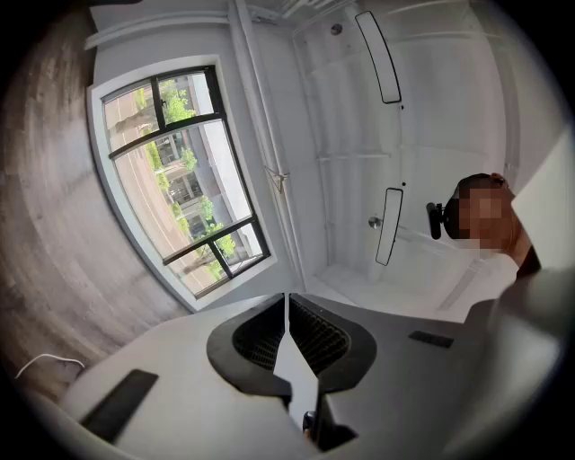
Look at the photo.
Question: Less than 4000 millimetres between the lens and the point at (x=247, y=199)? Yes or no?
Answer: Yes

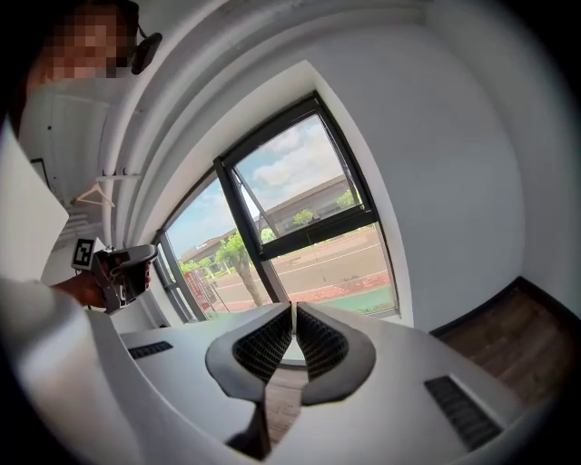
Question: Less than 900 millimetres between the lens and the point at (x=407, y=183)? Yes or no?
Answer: Yes

